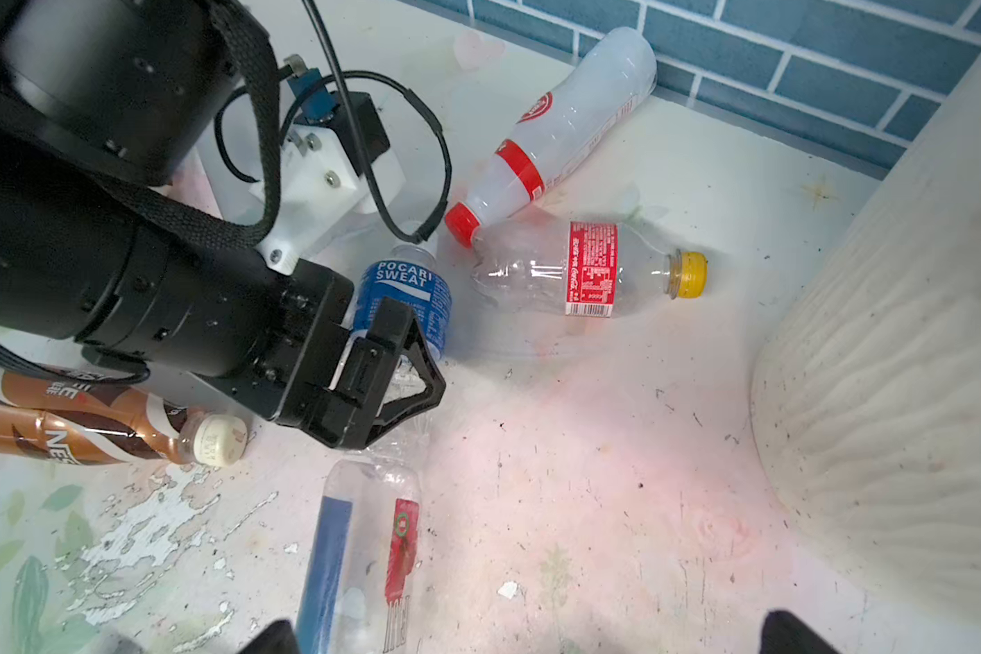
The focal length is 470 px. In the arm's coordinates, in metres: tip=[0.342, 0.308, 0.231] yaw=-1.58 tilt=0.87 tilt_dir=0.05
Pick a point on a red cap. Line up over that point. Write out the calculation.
Red cap: pixel (459, 218)
Spot straight below the gripper: (543, 599)
Gap right in the picture ≈ -0.062 m
Gap up in the picture ≈ 0.249 m
Picture right, in the arm's axes = (cos(yaw), sin(yaw)) = (cos(-1.58), sin(-1.58)) = (-0.009, -1.000)
Picture up, in the arm's axes = (-sin(yaw), cos(yaw)) = (1.000, -0.009)
Move = gap right × picture right + gap up × picture up = -0.062 × (-0.009, -1.000) + 0.249 × (1.000, -0.009) = (0.250, 0.060) m
Goal = tip + move = (0.342, 0.308) + (0.250, 0.060) = (0.592, 0.368) m
Distance to move = √(0.250² + 0.060²) = 0.257 m
Already lined up (within 0.02 m)? 0.257 ≥ 0.02, so no
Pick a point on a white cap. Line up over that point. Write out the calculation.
White cap: pixel (223, 432)
Spot straight below the gripper: (543, 599)
Gap right in the picture ≈ -0.215 m
Gap up in the picture ≈ 0.093 m
Picture right, in the arm's axes = (cos(yaw), sin(yaw)) = (cos(-1.58), sin(-1.58)) = (-0.009, -1.000)
Picture up, in the arm's axes = (-sin(yaw), cos(yaw)) = (1.000, -0.009)
Move = gap right × picture right + gap up × picture up = -0.215 × (-0.009, -1.000) + 0.093 × (1.000, -0.009) = (0.095, 0.214) m
Goal = tip + move = (0.342, 0.308) + (0.095, 0.214) = (0.437, 0.522) m
Distance to move = √(0.095² + 0.214²) = 0.234 m
Already lined up (within 0.02 m)? 0.234 ≥ 0.02, so no
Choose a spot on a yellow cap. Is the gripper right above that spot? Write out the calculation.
Yellow cap: pixel (690, 261)
Spot straight below the gripper: (543, 599)
Gap right in the picture ≈ 0.104 m
Gap up in the picture ≈ 0.201 m
Picture right, in the arm's axes = (cos(yaw), sin(yaw)) = (cos(-1.58), sin(-1.58)) = (-0.009, -1.000)
Picture up, in the arm's axes = (-sin(yaw), cos(yaw)) = (1.000, -0.009)
Move = gap right × picture right + gap up × picture up = 0.104 × (-0.009, -1.000) + 0.201 × (1.000, -0.009) = (0.200, -0.106) m
Goal = tip + move = (0.342, 0.308) + (0.200, -0.106) = (0.542, 0.202) m
Distance to move = √(0.200² + (-0.106)²) = 0.226 m
Lined up (within 0.02 m)? 0.226 ≥ 0.02, so no
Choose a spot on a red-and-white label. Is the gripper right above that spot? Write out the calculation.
Red-and-white label: pixel (593, 238)
Spot straight below the gripper: (543, 599)
Gap right in the picture ≈ 0.036 m
Gap up in the picture ≈ 0.206 m
Picture right, in the arm's axes = (cos(yaw), sin(yaw)) = (cos(-1.58), sin(-1.58)) = (-0.009, -1.000)
Picture up, in the arm's axes = (-sin(yaw), cos(yaw)) = (1.000, -0.009)
Move = gap right × picture right + gap up × picture up = 0.036 × (-0.009, -1.000) + 0.206 × (1.000, -0.009) = (0.206, -0.038) m
Goal = tip + move = (0.342, 0.308) + (0.206, -0.038) = (0.548, 0.270) m
Distance to move = √(0.206² + (-0.038)²) = 0.209 m
Lined up (within 0.02 m)? 0.209 ≥ 0.02, so no
